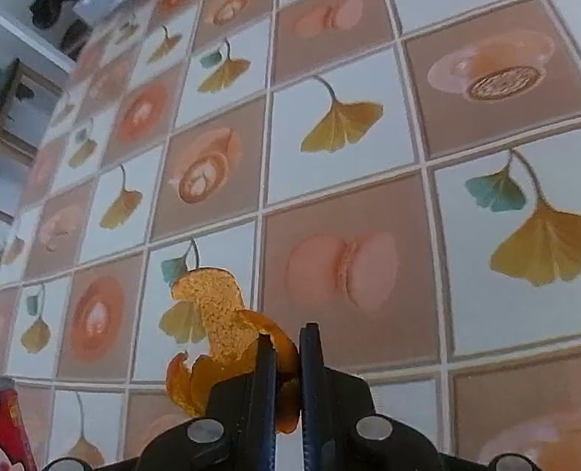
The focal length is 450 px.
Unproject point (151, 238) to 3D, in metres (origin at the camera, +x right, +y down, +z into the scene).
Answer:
(-0.100, 0.002, 0.314)

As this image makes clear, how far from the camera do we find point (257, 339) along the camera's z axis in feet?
0.377

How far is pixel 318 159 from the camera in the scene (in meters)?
0.260

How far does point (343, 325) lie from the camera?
0.682 ft

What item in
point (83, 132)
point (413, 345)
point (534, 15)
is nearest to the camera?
point (413, 345)

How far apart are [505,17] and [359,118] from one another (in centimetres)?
11.2

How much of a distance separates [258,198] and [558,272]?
17.4cm

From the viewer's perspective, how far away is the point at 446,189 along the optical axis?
0.679 feet

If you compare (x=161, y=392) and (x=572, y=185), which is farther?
(x=161, y=392)

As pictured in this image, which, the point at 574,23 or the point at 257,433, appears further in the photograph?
the point at 574,23

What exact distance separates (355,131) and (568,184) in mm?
123

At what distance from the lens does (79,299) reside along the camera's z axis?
13.27 inches

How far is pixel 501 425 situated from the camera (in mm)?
151

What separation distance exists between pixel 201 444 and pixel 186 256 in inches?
8.71

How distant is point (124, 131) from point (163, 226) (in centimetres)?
15.4

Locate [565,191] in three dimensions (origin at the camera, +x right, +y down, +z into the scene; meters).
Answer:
(0.122, -0.019, 0.173)

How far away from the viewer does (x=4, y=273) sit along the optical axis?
1.418 feet

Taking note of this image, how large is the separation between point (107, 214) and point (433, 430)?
1.007 ft

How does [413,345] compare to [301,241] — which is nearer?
[413,345]

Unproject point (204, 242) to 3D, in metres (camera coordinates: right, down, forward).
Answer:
(-0.055, 0.005, 0.283)

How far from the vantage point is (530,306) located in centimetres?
16.4

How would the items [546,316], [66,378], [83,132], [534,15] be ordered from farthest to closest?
[83,132] → [66,378] → [534,15] → [546,316]

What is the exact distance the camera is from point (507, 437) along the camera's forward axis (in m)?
0.147
